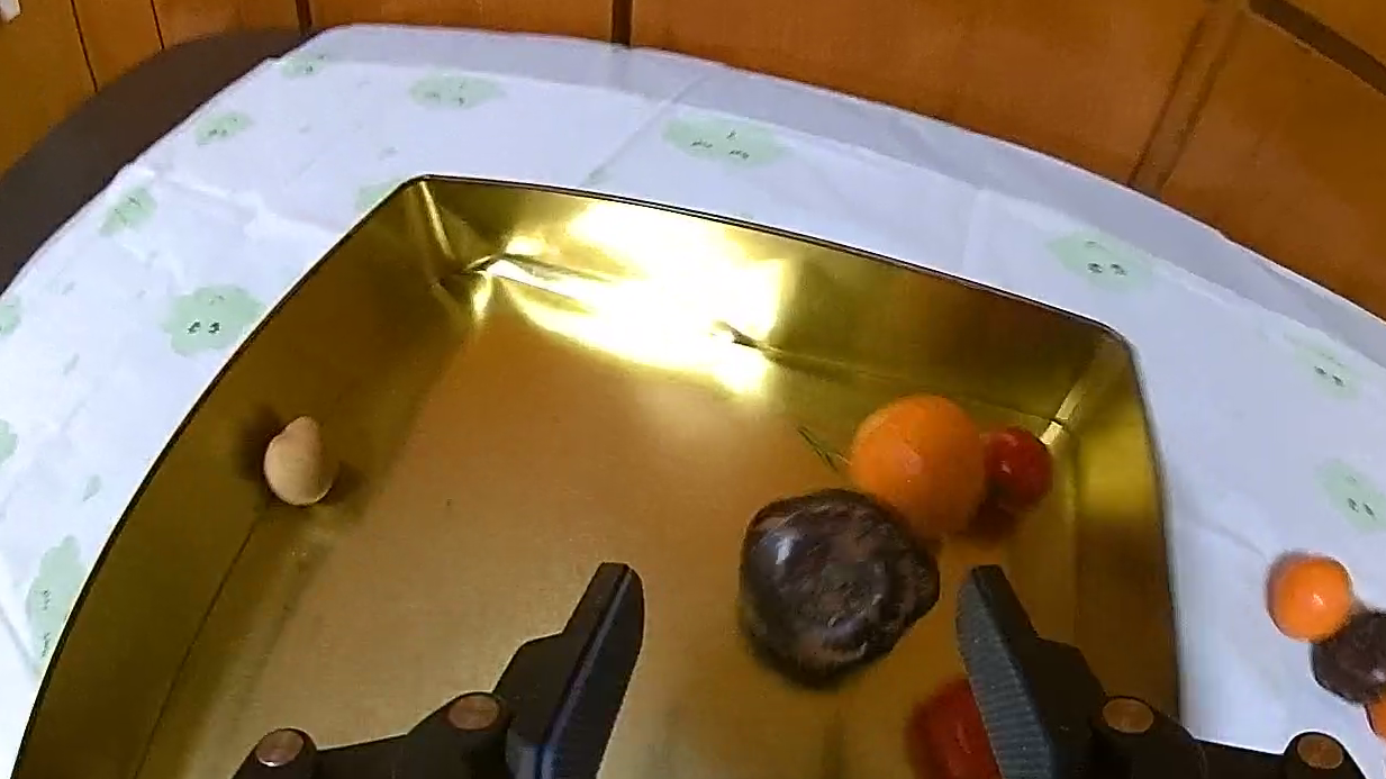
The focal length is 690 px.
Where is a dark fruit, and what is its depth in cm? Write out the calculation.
Location: (834, 585)
Edge pixels: (753, 516), (892, 647)
Apparent size = √((892 - 753)² + (647 - 516)²) = 191 px
Real size ≈ 5.0 cm
Distance = focal length · real size / apparent size = 690 · 5.0 / 191 = 18.1 cm
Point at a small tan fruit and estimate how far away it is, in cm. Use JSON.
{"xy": [300, 463], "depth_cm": 17.6}
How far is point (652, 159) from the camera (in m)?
0.34
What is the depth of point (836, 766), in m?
0.17
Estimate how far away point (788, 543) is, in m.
0.17
